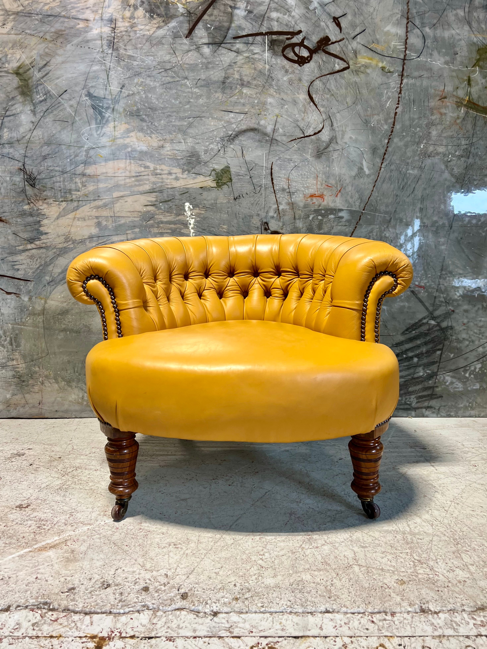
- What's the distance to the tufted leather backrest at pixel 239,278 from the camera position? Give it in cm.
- Approximately 145.3 cm
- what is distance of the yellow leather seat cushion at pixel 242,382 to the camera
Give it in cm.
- Approximately 100.9 cm
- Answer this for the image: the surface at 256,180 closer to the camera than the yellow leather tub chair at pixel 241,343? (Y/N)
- N
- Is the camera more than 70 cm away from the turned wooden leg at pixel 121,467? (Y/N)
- Y
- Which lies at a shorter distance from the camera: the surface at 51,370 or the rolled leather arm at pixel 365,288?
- The rolled leather arm at pixel 365,288
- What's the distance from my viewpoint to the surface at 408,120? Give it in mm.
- Approximately 1587 mm
